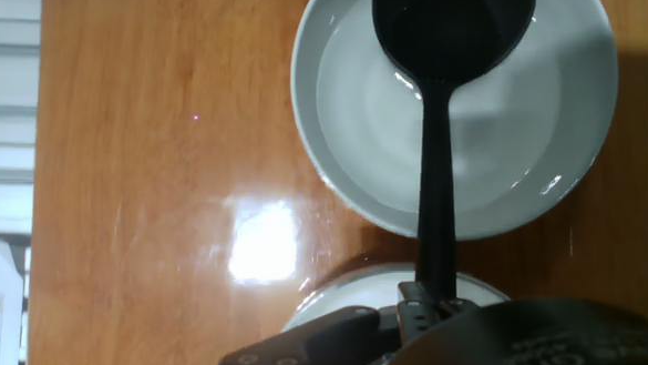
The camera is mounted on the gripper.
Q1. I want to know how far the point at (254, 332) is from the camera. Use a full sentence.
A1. The camera is separated from the point at (254, 332) by 35.7 centimetres.

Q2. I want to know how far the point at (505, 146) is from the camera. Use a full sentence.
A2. The camera is separated from the point at (505, 146) by 33.4 centimetres.

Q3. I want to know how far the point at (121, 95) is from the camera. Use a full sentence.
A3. The camera is separated from the point at (121, 95) by 36.6 centimetres.

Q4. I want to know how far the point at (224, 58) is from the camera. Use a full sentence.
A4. The camera is separated from the point at (224, 58) by 36.4 centimetres.

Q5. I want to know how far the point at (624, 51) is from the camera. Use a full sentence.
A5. The camera is separated from the point at (624, 51) by 35.3 centimetres.

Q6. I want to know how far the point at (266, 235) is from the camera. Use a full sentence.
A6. The camera is separated from the point at (266, 235) by 35.9 centimetres.

